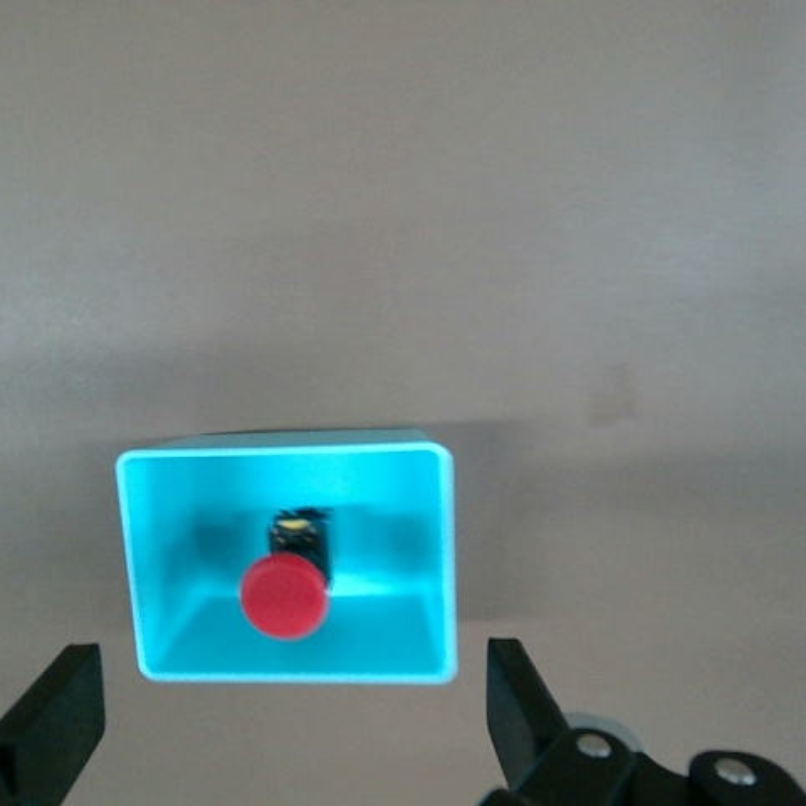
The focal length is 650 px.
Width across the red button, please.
36 mm wide.
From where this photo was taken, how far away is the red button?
The red button sits about 274 mm away.
